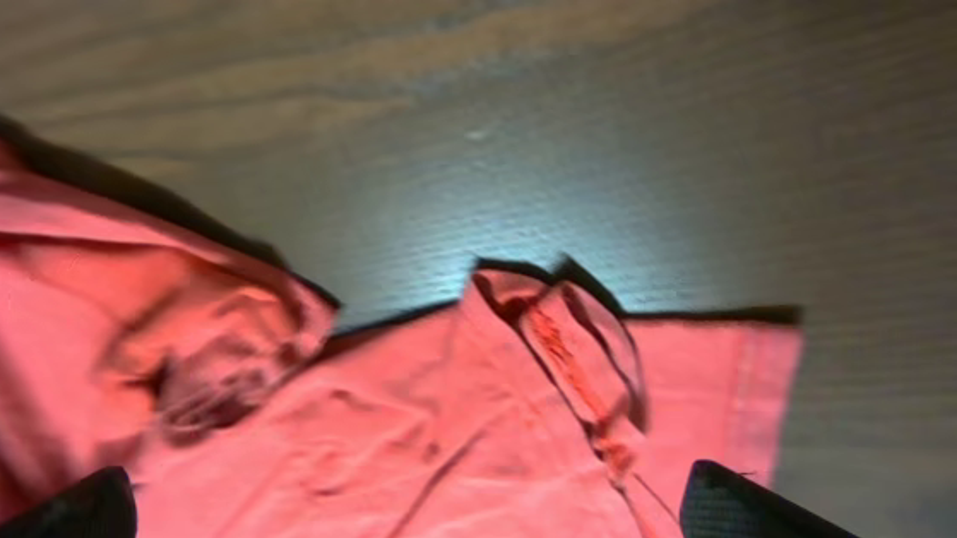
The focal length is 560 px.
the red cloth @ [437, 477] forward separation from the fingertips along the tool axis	13.8 cm
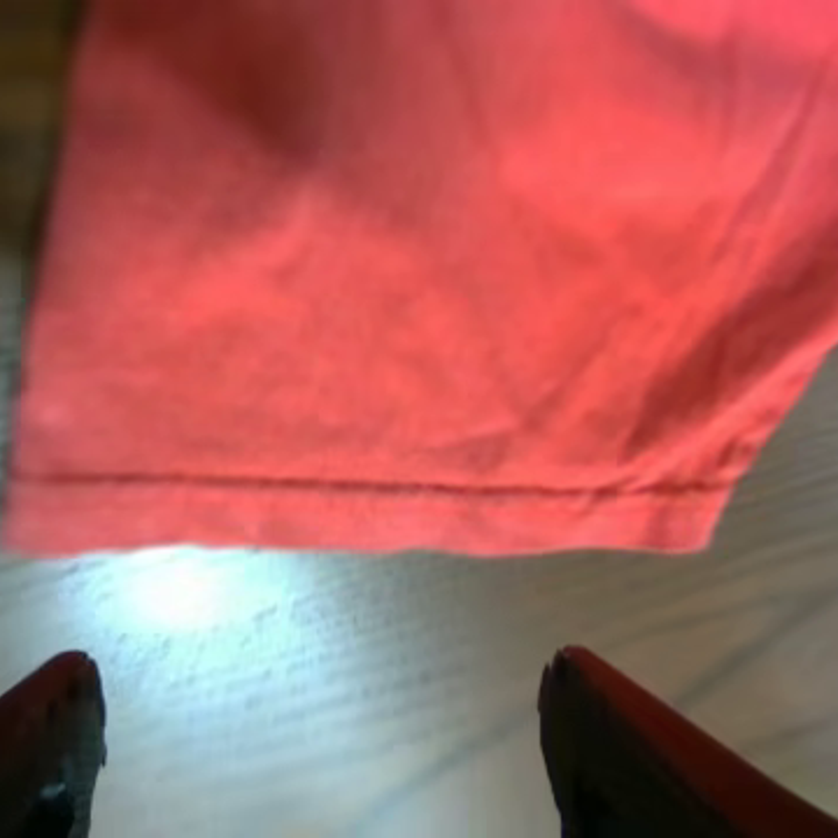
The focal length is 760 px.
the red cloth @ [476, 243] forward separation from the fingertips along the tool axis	9.7 cm
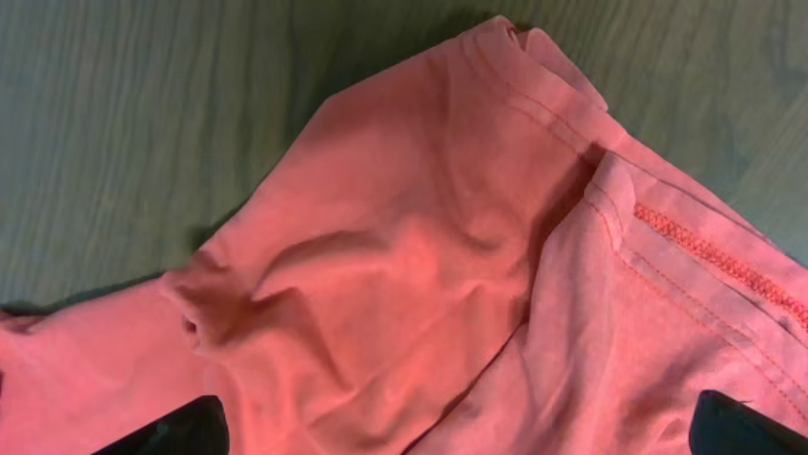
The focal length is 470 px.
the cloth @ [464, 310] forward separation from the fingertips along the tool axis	11.4 cm
